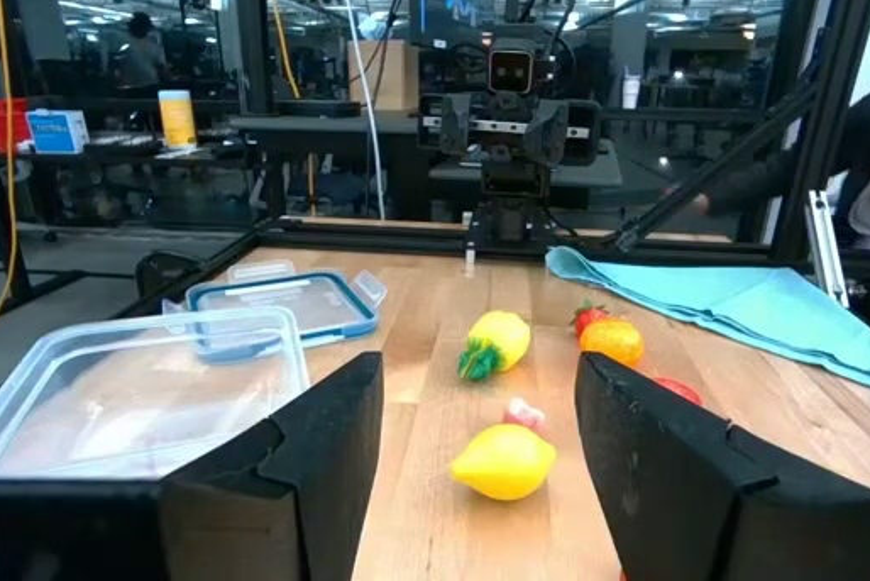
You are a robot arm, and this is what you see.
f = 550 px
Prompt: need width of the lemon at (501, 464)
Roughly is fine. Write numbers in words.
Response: Forty-seven millimetres

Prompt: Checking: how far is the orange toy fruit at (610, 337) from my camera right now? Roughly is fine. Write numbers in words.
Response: Four hundred sixty-seven millimetres

